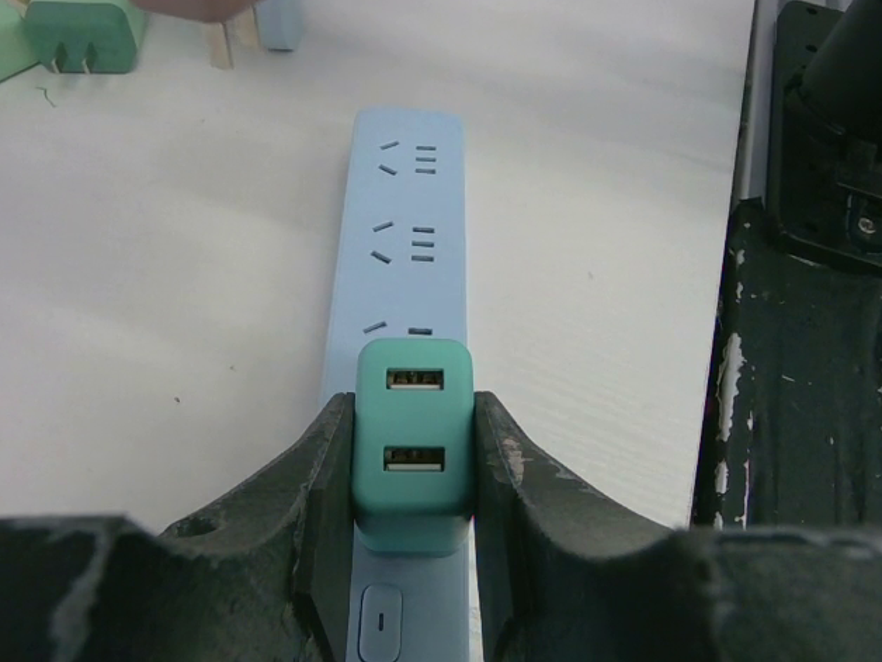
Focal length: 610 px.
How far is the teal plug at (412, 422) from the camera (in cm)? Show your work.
Actual size ≈ 4.9 cm
Opposite edges: (411, 554), (414, 339)
Size in the image = √((414 - 411)² + (554 - 339)²) = 215 px
Distance = focal length × actual size / size in the image = 610 × 4.9 / 215 = 13.9 cm
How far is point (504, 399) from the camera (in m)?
0.213
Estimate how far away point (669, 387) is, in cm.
22.2
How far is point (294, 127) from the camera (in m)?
0.276
